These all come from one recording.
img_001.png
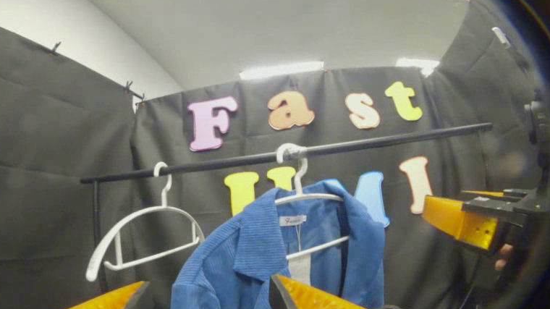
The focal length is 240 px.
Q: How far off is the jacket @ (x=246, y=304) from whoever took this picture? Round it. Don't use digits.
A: Twenty-nine centimetres
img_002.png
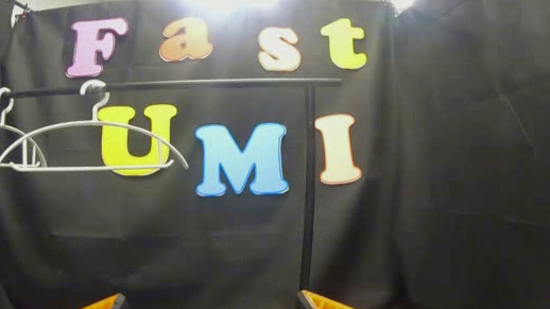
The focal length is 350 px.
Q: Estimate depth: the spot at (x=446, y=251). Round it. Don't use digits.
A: Ninety-two centimetres
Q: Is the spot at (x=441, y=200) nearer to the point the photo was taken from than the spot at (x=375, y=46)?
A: Yes
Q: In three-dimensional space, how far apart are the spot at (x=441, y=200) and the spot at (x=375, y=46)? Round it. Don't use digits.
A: Seventy-nine centimetres
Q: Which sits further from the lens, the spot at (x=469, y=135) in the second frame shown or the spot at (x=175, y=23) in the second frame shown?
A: The spot at (x=175, y=23) in the second frame shown
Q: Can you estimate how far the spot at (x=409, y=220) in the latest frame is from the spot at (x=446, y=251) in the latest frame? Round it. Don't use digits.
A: Twenty-three centimetres
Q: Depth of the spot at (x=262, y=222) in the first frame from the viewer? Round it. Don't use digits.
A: Thirty-one centimetres
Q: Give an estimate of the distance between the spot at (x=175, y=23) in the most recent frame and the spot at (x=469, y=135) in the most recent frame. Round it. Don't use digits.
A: One hundred twenty-four centimetres
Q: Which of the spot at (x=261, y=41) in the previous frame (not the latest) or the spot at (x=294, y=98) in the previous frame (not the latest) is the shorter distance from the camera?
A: The spot at (x=294, y=98) in the previous frame (not the latest)
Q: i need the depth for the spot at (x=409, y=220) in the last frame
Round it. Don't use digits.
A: One hundred thirteen centimetres
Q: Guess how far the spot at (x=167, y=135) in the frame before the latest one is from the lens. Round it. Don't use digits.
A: One hundred twenty-nine centimetres
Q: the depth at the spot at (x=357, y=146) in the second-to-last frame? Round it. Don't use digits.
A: Forty-one centimetres
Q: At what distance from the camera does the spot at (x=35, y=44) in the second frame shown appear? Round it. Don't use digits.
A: One hundred nineteen centimetres
